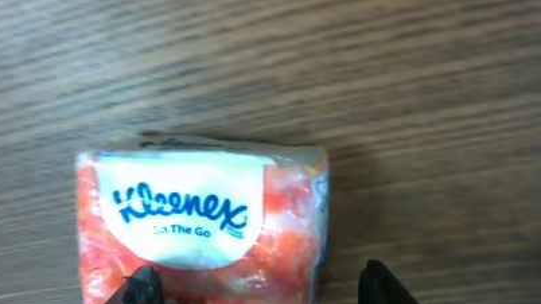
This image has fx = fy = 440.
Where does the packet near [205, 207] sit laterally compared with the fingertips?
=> Left by 0.5 in
